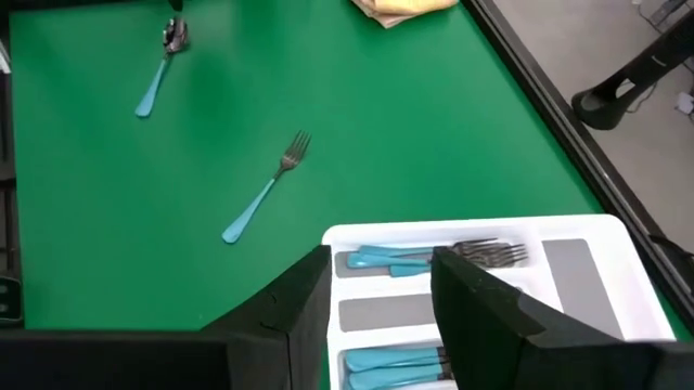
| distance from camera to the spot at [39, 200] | 0.394 m. |
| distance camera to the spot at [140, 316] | 0.361 m. |
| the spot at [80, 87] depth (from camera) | 0.465 m. |
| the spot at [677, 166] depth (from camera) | 1.701 m. |
